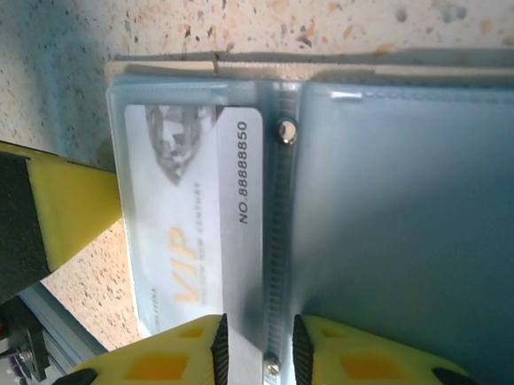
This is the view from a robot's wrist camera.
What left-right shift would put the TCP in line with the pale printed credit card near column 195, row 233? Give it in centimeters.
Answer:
Probably 1.9 cm left.
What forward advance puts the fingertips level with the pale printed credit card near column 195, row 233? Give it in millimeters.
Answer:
The pale printed credit card near column 195, row 233: 19 mm.
